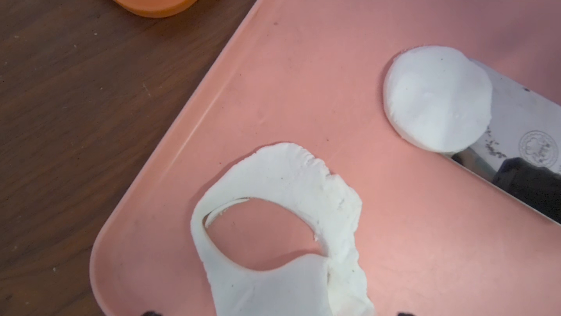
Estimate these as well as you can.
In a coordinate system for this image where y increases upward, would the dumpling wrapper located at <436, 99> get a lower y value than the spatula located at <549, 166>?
no
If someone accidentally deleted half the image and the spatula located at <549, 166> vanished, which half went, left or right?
right
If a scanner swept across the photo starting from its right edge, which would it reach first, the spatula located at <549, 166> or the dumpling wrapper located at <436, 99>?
the spatula
